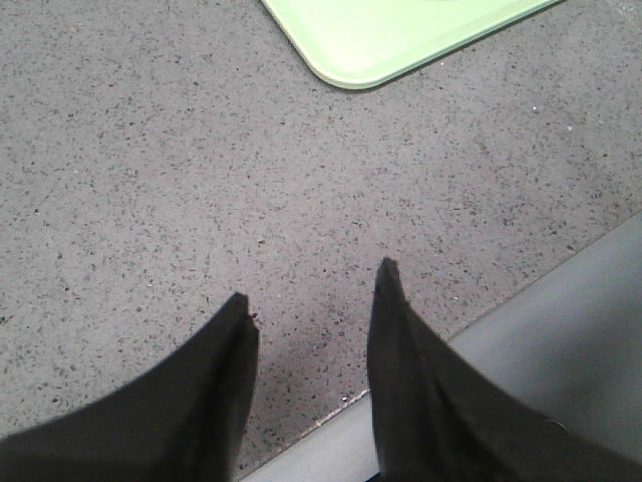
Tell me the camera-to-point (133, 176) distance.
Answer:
Estimated at 293 millimeters.
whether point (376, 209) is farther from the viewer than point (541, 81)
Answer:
no
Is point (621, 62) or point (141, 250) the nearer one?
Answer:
Point (141, 250) is closer.
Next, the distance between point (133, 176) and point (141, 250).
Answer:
Looks like 48 millimeters.
